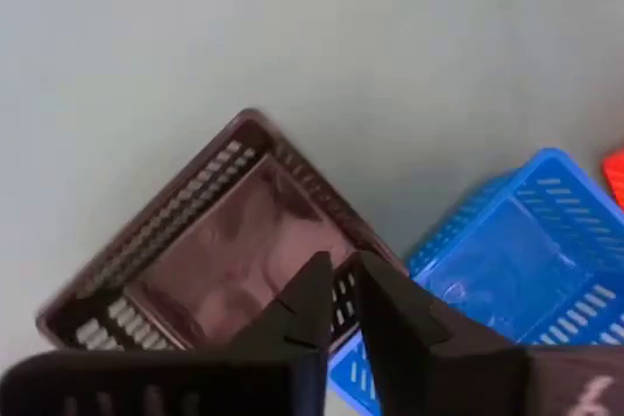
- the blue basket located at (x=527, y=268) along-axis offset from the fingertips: 4 in.
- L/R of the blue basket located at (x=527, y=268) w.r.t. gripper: Right.
